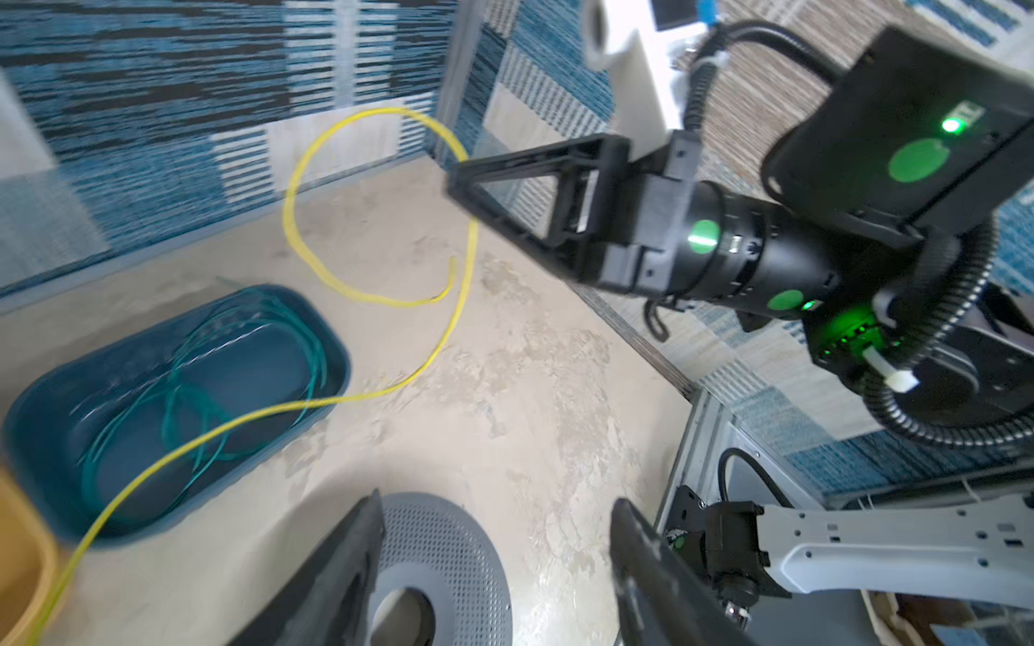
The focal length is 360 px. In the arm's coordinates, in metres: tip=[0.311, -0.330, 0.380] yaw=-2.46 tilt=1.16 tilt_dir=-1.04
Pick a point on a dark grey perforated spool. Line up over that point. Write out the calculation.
Dark grey perforated spool: at (447, 537)
Spot straight below the gripper: (370, 593)
Error right in the image ≈ 0.059 m
Error up in the image ≈ 0.039 m
Image right, in the arm's axes = (cos(yaw), sin(yaw)) = (cos(-2.46), sin(-2.46)) = (-0.777, -0.630)
Image up, in the arm's axes = (-sin(yaw), cos(yaw)) = (0.630, -0.777)
Move = error right · image right + error up · image up = 0.059 · (-0.777, -0.630) + 0.039 · (0.630, -0.777) = (-0.021, -0.067) m
Goal = tip + move = (0.311, -0.330) + (-0.021, -0.067) = (0.290, -0.397) m
Length of the move = √((-0.021)² + (-0.067)²) = 0.070 m
Lined up before moving (within 0.02 m)? 0.070 ≥ 0.02, so no
